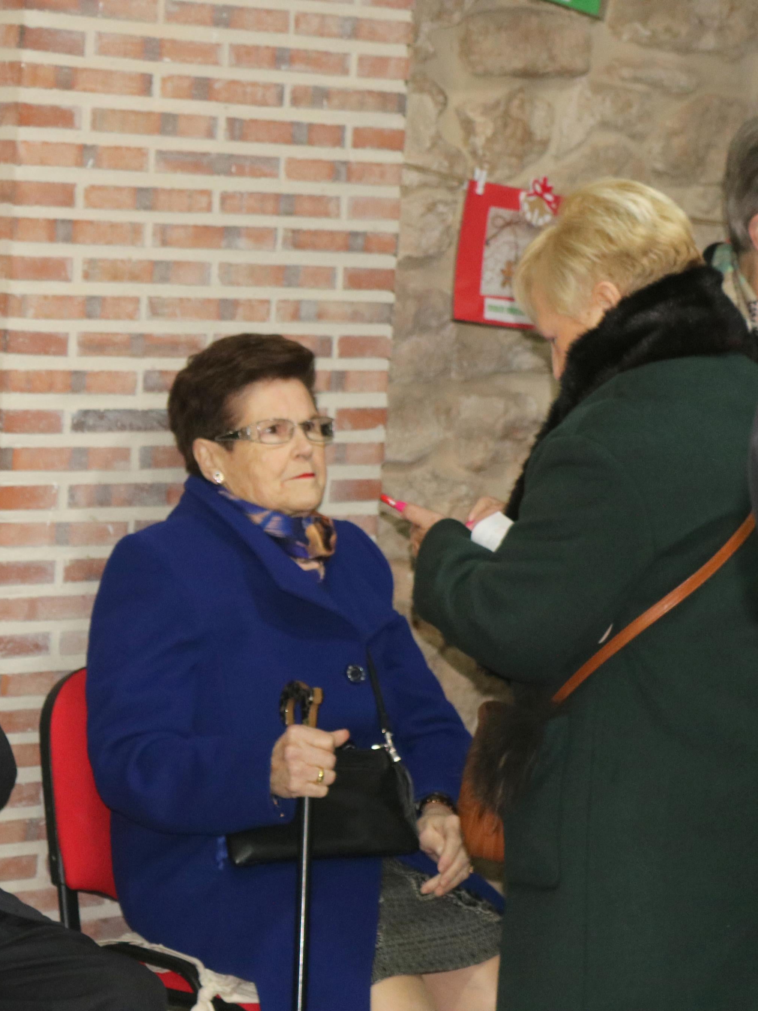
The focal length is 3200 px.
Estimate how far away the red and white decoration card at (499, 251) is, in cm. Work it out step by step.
Endpoints: (542, 176), (522, 328)
Real size ≈ 37.3 cm
Apparent size = √((542 − 522)² + (328 − 176)²) = 153 px
Distance = focal length × real size / apparent size = 3200 × 37.3 / 153 = 780.1 cm
